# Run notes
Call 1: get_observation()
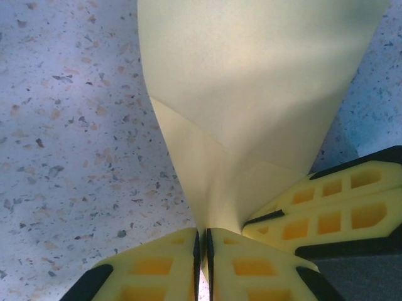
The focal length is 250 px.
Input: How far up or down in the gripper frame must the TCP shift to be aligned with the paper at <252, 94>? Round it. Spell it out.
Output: up five centimetres
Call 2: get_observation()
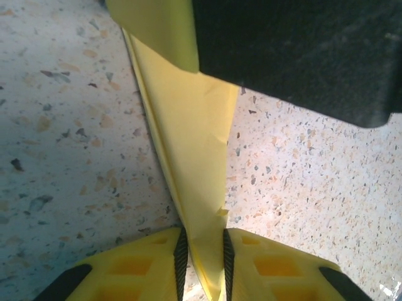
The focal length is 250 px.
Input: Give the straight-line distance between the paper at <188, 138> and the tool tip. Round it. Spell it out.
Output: four centimetres
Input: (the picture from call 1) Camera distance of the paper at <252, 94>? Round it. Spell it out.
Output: eleven centimetres
